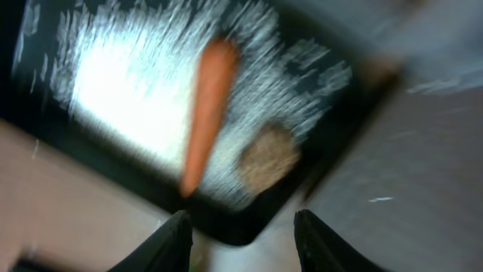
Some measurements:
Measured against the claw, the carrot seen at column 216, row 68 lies left.
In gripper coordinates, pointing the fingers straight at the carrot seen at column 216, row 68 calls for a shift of 18 millimetres left and 38 millimetres up.
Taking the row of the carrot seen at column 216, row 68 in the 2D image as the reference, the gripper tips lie below it.
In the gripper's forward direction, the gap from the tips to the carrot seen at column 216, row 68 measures 108 millimetres.
